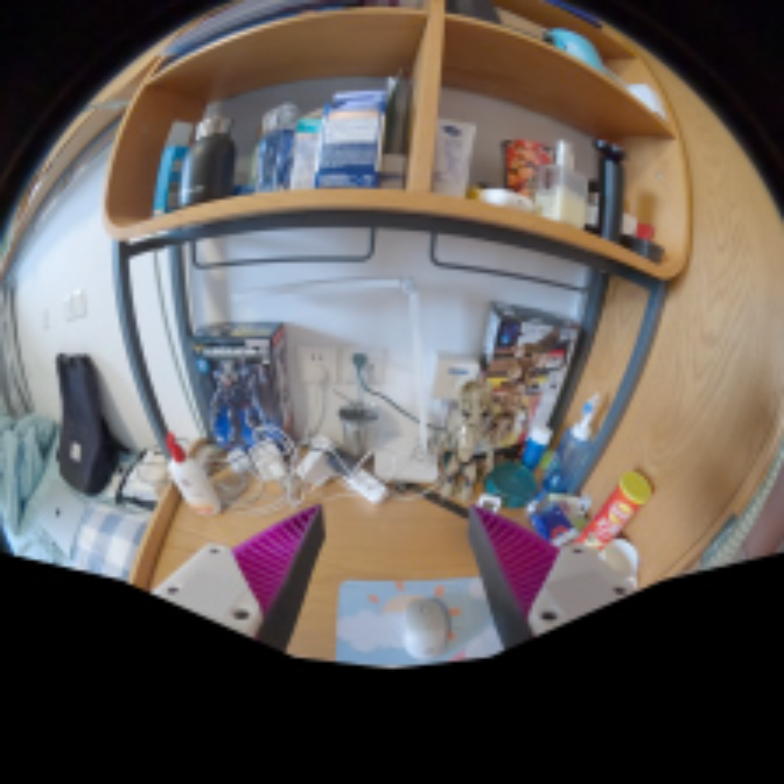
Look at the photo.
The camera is 20.3 inches above the work surface.
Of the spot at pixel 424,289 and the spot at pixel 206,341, the spot at pixel 206,341 is lower.
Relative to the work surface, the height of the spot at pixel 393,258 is 17.2 inches.
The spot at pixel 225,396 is 6.7 inches above the work surface.
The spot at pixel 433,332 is 11.5 inches above the work surface.
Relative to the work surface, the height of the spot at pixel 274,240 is 18.6 inches.
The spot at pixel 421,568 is 0.0 inches above the work surface.
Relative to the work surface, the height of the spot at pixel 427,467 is 0.8 inches.
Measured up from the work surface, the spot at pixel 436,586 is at 0.0 inches.
